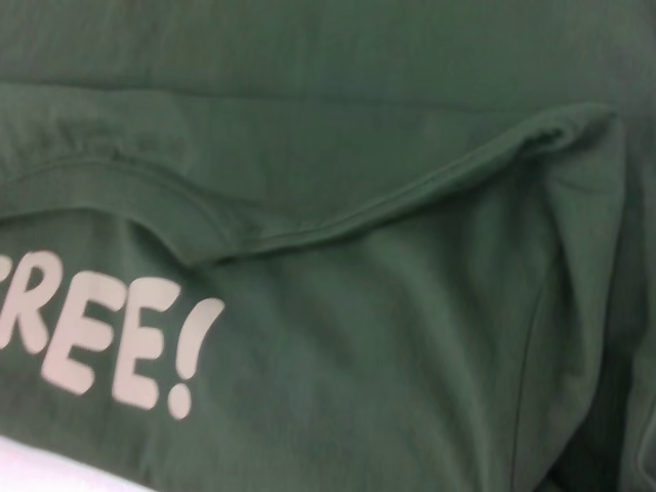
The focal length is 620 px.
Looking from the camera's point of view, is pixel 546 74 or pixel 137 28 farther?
pixel 137 28

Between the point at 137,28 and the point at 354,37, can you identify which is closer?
the point at 354,37

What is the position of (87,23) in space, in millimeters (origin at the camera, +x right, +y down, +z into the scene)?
(-140, -127, 354)

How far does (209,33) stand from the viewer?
316mm

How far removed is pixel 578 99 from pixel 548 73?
16 millimetres

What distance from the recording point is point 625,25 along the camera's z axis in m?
0.237

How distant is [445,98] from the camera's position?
0.835ft

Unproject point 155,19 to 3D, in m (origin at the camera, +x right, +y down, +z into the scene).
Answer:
(-0.096, -0.121, 0.335)

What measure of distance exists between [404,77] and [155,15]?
6.03 inches

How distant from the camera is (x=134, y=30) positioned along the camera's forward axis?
0.338 m

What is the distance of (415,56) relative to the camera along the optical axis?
266mm

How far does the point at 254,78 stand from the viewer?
29.6cm

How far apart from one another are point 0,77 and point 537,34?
29.9 cm

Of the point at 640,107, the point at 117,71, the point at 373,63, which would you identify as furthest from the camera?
the point at 117,71

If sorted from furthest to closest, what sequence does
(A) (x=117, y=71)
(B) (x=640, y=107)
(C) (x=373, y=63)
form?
(A) (x=117, y=71) > (C) (x=373, y=63) > (B) (x=640, y=107)

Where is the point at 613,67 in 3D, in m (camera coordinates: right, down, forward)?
(0.104, -0.067, 0.233)

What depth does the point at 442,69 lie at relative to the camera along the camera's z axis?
25.9 centimetres

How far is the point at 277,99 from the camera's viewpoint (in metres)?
0.286

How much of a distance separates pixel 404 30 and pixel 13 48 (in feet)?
0.798

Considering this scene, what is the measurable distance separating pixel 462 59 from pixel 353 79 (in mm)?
48

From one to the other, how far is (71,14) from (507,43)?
25.3cm

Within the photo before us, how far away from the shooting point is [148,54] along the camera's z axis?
0.328 m

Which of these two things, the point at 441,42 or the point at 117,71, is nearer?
the point at 441,42
